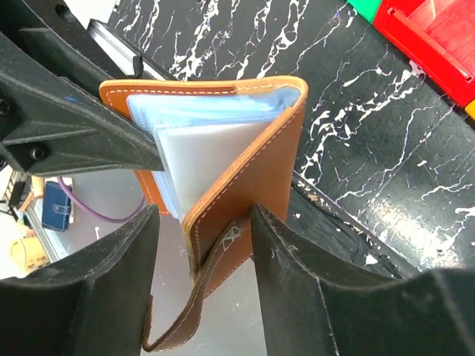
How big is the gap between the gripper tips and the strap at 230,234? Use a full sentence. The straight-line distance between the gripper tips and the strap at 230,234 is 1.6 cm.
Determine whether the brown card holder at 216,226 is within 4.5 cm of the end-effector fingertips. Yes.
